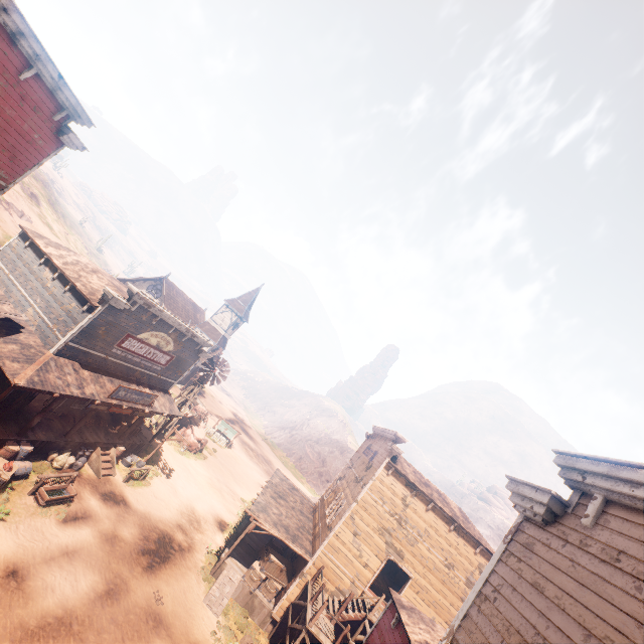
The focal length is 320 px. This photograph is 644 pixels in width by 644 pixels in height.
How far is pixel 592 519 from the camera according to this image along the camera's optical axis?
4.87 meters

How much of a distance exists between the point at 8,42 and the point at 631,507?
1691 centimetres

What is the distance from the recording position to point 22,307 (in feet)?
53.4

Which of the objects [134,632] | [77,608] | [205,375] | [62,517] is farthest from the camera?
[205,375]

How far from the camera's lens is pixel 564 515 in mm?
5387

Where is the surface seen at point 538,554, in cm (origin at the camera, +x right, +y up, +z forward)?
(355, -381, 527)

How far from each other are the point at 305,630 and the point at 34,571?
1089cm

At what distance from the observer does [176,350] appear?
22.2 m

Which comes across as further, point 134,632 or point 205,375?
point 205,375

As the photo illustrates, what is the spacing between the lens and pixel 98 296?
1647 cm

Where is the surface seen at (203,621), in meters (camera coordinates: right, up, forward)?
(-5.46, -13.84, 14.88)

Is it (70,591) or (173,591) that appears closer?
(70,591)

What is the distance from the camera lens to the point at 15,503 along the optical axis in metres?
12.8

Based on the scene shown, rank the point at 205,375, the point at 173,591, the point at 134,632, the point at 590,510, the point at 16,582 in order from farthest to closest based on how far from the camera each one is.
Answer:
the point at 205,375 > the point at 173,591 > the point at 134,632 > the point at 16,582 > the point at 590,510

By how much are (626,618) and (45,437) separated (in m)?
20.7

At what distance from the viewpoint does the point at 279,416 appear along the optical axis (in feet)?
256

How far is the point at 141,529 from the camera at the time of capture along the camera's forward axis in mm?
16797

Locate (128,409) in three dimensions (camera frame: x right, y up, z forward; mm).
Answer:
(-11185, -5026, 18594)

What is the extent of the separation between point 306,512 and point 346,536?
762 centimetres

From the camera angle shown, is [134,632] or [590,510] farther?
[134,632]

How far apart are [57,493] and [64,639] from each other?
6.24 meters

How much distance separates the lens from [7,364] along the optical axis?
41.9 feet

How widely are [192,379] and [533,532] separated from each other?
4755 centimetres
